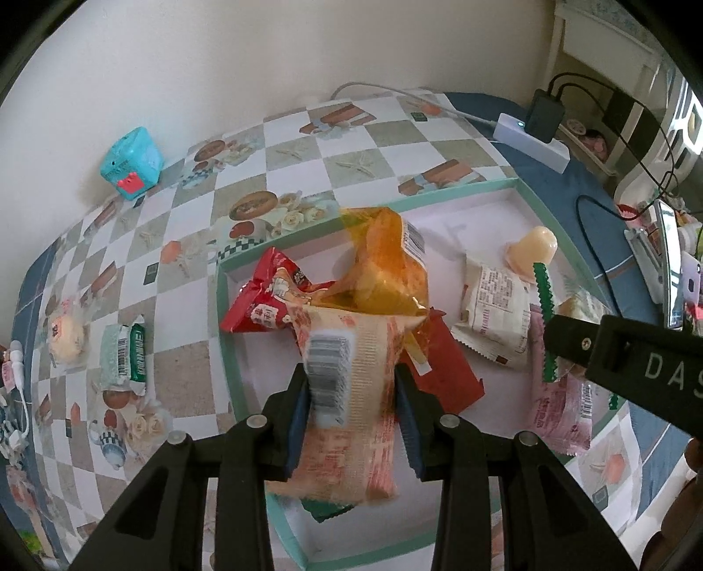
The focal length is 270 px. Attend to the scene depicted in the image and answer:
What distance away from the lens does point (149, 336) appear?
0.205m

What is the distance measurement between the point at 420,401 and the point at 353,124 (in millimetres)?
349

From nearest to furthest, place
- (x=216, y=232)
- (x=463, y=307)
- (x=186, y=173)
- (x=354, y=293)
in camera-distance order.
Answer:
(x=354, y=293) < (x=463, y=307) < (x=216, y=232) < (x=186, y=173)

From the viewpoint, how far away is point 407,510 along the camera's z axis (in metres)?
0.138

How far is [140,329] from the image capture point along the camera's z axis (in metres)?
0.198

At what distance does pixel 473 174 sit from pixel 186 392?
0.353m

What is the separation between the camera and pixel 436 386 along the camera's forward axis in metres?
0.146

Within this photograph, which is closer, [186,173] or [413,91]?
[186,173]

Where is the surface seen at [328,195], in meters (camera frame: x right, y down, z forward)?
(-0.022, -0.105, 0.251)

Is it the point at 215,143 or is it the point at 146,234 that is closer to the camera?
the point at 146,234

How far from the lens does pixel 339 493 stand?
0.095 meters

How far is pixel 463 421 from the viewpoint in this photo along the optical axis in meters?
0.075

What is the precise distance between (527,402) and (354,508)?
0.143m

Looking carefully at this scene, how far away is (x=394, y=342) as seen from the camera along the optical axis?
116 mm

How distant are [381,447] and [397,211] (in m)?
0.177

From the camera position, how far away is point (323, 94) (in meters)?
0.332

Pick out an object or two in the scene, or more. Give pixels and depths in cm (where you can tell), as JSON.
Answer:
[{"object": "red packet", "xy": [268, 303], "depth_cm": 15.6}, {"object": "round bun", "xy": [66, 338]}, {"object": "orange packet", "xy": [387, 268], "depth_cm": 14.4}, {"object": "teal-rimmed tray", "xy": [226, 339], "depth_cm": 17.5}, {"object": "green-and-white packet", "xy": [128, 356], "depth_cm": 17.1}, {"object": "teal cube", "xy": [130, 163]}]

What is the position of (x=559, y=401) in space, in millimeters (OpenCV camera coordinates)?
(127, 60, 119)
